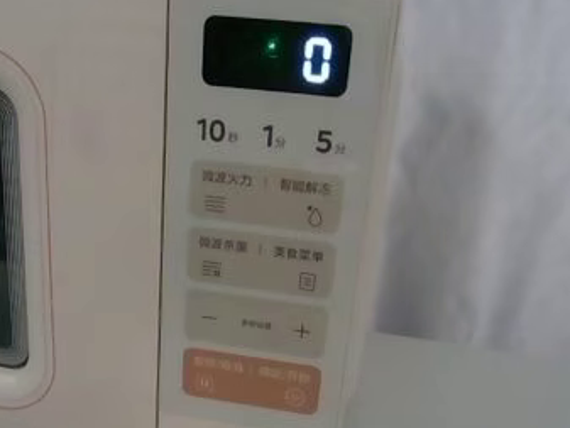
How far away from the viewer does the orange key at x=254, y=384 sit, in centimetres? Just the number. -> 27.1
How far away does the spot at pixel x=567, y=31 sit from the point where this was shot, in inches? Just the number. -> 22.0
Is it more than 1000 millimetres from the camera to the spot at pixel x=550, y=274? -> no
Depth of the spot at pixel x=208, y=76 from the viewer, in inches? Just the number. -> 9.6
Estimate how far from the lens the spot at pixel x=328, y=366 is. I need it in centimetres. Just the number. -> 26.5
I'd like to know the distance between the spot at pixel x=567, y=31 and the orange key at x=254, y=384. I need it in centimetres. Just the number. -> 43.1
